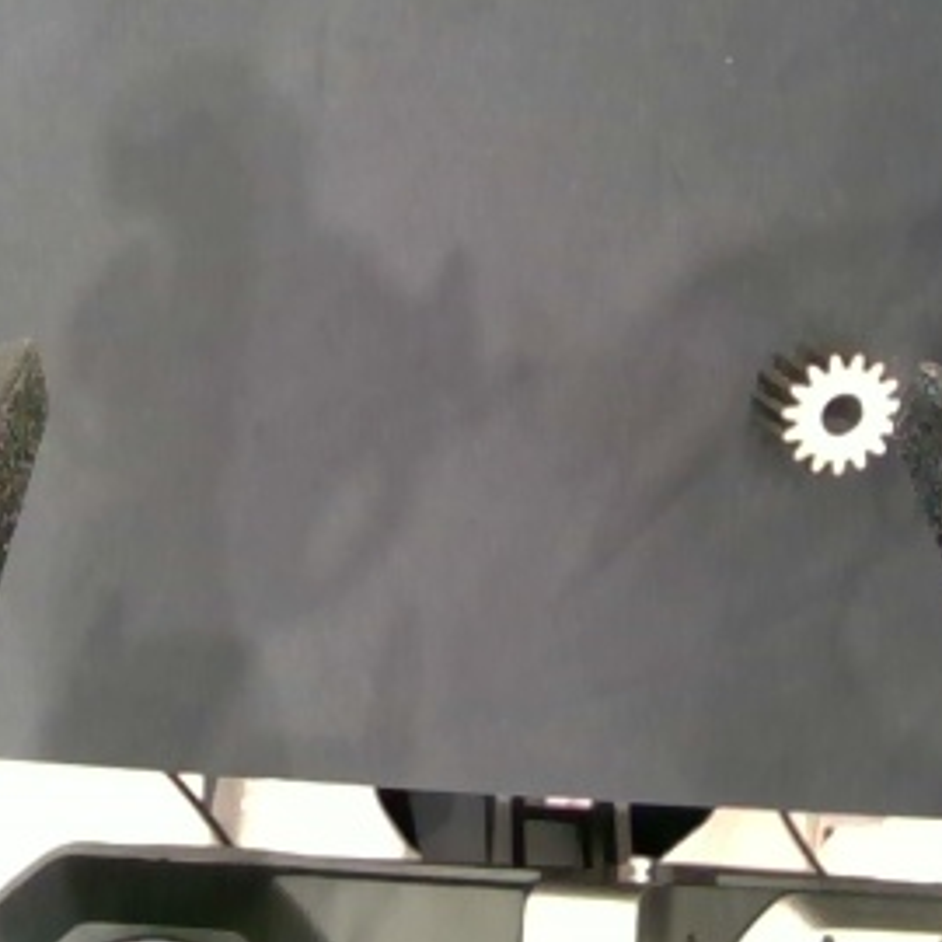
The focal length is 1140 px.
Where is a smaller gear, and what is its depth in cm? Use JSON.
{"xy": [825, 395], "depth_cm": 37.7}
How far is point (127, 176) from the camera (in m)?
0.357
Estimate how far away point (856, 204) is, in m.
0.384
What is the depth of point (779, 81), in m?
0.371
